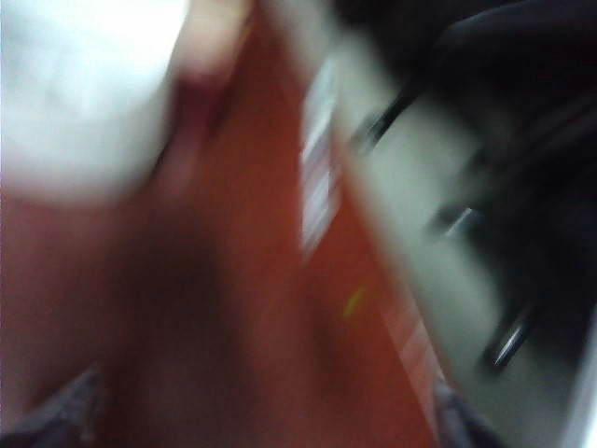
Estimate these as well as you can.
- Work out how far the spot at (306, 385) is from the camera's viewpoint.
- Its depth is about 0.234 m.
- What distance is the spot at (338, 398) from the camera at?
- 0.238 m, roughly.
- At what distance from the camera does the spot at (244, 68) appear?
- 0.293 m or so.
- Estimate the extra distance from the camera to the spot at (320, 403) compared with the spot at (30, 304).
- 0.034 m more distance.
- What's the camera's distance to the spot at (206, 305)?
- Approximately 0.229 m.
